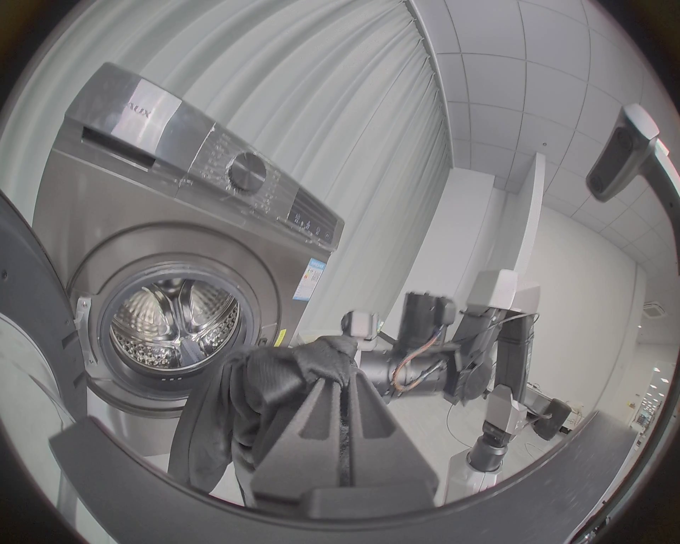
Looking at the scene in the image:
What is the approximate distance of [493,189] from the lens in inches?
84.97

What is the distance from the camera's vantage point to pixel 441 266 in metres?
2.358

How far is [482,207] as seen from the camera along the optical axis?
2179mm

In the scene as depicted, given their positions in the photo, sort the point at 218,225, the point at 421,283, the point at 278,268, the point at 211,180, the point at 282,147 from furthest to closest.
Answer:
the point at 421,283 > the point at 282,147 > the point at 278,268 > the point at 218,225 > the point at 211,180

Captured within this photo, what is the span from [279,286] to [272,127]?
0.672 metres

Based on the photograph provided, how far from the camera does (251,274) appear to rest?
350mm

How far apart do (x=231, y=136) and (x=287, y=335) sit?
479 mm

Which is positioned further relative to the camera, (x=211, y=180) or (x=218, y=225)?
(x=218, y=225)

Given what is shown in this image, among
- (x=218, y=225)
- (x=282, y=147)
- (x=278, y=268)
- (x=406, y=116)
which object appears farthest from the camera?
(x=406, y=116)

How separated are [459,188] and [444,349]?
3.101 metres

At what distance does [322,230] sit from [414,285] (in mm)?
2373

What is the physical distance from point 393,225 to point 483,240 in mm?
1615

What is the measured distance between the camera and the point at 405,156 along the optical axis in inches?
53.28

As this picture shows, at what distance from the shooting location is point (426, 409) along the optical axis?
1.175 metres

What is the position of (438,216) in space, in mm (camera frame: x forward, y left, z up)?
(2475, -1481, 820)

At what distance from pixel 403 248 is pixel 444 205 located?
3.895 feet

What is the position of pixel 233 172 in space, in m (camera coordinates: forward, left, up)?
(0.225, 0.155, 0.145)

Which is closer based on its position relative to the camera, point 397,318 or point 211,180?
point 211,180

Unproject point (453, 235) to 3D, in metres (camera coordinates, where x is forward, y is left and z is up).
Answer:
(2.334, -1.620, 0.515)

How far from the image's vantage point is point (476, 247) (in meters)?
2.199

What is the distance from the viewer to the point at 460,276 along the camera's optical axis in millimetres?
2209

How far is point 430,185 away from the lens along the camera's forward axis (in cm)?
199.1

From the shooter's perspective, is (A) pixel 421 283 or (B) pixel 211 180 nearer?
(B) pixel 211 180
